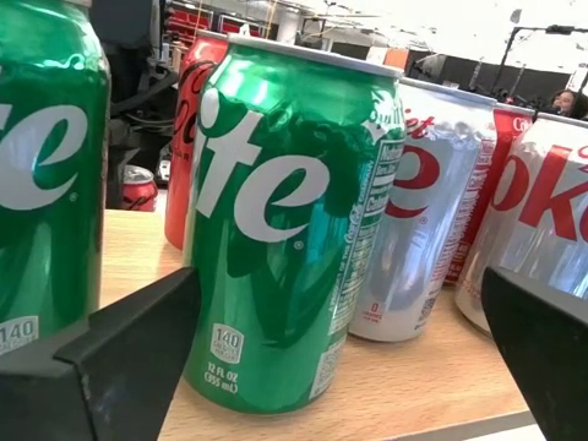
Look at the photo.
lens-to-spot at (150,361) distance (centimeters) = 8
the spot at (518,382) depth from viewpoint (centimeters) = 9
distance the spot at (330,295) to the spot at (518,382) (centimeters) = 6
d(the spot at (430,39), the spot at (453,59)) (centimeters) = 64
